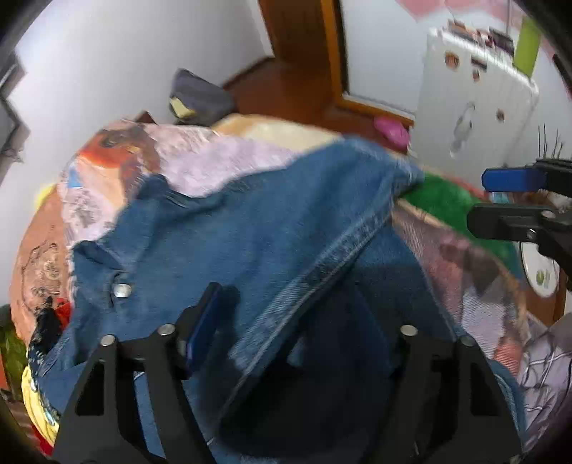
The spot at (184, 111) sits 43.8 inches from the camera.
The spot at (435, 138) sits 23.5 inches from the camera.
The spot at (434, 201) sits 7.3 inches from the camera.
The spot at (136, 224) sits 8.1 inches from the camera.
